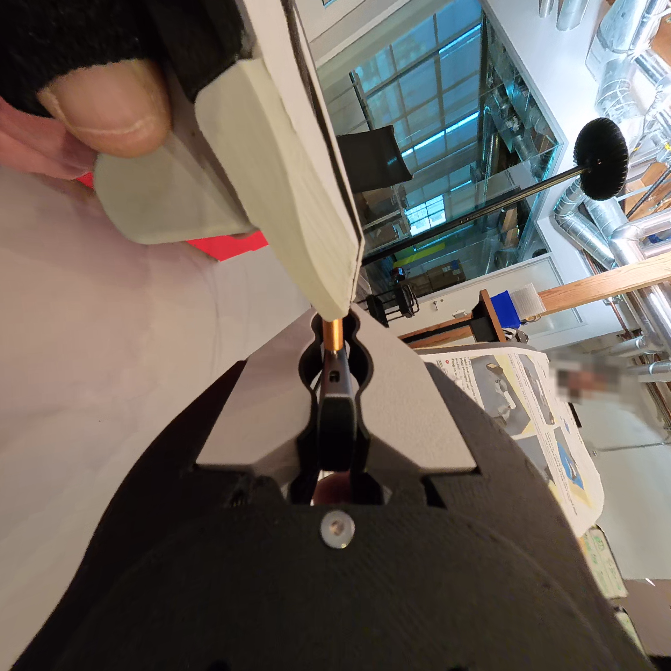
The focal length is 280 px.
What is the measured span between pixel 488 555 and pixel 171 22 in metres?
0.099

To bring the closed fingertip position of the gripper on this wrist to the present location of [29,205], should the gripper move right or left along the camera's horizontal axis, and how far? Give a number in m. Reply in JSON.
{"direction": "left", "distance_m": 0.219}

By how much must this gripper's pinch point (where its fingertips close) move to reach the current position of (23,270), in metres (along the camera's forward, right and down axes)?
(0.035, -0.208, -0.028)

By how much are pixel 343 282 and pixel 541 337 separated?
4.279m

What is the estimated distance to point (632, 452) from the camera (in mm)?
3410

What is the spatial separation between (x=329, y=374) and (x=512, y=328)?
1.811 m

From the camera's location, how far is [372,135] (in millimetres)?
1289

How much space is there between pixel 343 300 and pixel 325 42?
18.501 ft

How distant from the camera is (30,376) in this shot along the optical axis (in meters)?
0.175

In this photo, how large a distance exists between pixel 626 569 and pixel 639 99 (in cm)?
480.9

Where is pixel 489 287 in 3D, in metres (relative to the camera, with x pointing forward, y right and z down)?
(3.868, 2.110, -0.655)

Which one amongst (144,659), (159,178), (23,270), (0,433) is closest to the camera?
(144,659)

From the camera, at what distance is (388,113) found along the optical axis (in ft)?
16.313

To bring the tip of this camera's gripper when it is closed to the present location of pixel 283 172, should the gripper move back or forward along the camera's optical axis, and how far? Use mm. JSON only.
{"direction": "back", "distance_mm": 98}

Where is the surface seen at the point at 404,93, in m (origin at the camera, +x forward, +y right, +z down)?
(4.730, 1.154, -4.072)

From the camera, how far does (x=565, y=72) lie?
2.669 m

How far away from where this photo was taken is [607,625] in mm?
43

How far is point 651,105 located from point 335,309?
144.22 inches

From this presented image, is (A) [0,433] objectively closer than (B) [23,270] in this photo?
Yes

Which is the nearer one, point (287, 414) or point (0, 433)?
point (287, 414)

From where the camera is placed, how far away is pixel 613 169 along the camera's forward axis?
139.7cm

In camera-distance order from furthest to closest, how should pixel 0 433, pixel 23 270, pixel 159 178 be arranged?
pixel 23 270
pixel 0 433
pixel 159 178

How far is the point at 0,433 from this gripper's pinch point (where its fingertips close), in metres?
0.199

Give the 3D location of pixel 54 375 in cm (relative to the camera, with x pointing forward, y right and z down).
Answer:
(18.5, -18.5, 2.6)

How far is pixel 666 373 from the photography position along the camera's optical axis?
7.858 ft

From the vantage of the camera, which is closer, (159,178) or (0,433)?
(159,178)

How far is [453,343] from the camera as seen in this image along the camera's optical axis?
3.843 m
